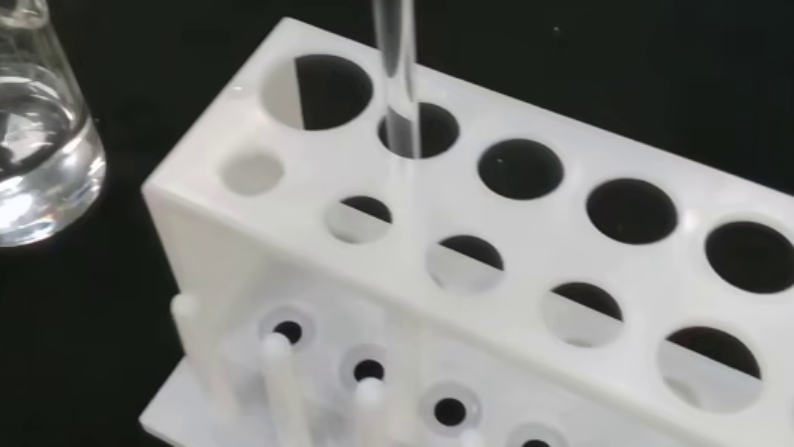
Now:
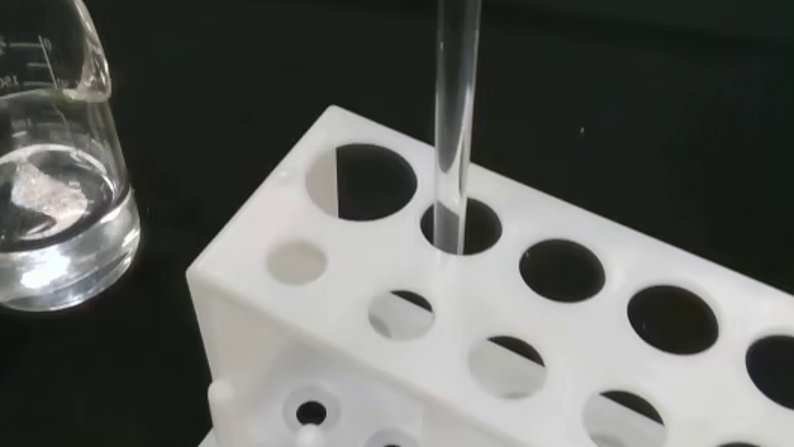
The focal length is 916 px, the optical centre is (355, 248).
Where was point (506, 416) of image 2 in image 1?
[464, 312]
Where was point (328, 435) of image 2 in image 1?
[303, 352]
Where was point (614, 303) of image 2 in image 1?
[571, 197]
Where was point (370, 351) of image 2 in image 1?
[329, 258]
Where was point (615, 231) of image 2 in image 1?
[575, 128]
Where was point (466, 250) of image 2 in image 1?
[424, 154]
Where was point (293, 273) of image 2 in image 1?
[251, 184]
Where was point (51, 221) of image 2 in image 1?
[12, 155]
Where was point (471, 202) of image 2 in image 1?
[426, 106]
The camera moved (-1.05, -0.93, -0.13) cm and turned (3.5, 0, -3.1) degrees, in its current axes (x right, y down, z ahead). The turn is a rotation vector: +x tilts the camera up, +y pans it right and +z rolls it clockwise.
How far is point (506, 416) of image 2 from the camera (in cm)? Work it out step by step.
Same point in image 1: (464, 312)
Lens distortion: small
With the camera's turn undone = (464, 312) rotated by (-3.5, 0, 3.1) degrees = (460, 374)
Shift in x = 460 - 506 = -46 px
Pixels from centre = 460 - 355 = 105 px
Depth = (focal length * move right - pixels from centre * move ahead) / shift = (916 * (-1.05) - 105 * (-0.13)) / (-46) = (-961.8 - (-13.65)) / (-46) = -948.15 / (-46) = 20.6 cm
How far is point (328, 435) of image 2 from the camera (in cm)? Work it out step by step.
Same point in image 1: (303, 352)
Lens distortion: small
With the camera's turn undone = (303, 352) rotated by (-3.5, 0, 3.1) degrees = (295, 406)
Shift in x = 295 - 328 = -33 px
Pixels from centre = 295 - 355 = -60 px
Depth = (focal length * move right - pixels from centre * move ahead) / shift = (916 * (-1.05) - (-60) * (-0.13)) / (-33) = (-961.8 - 7.8) / (-33) = -969.6 / (-33) = 29.4 cm
